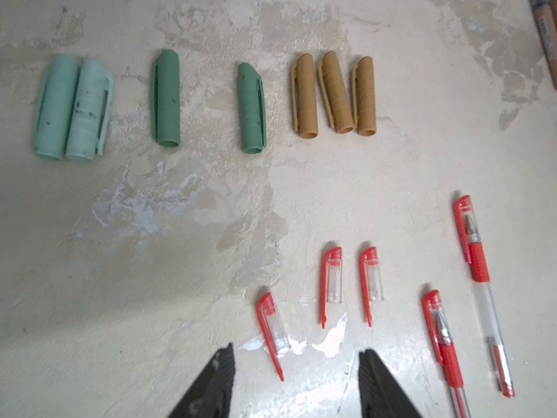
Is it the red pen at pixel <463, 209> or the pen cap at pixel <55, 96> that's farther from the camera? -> red pen
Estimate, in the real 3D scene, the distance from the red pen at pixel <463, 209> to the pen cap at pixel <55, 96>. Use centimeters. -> 29.3
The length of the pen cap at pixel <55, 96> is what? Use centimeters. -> 5.9
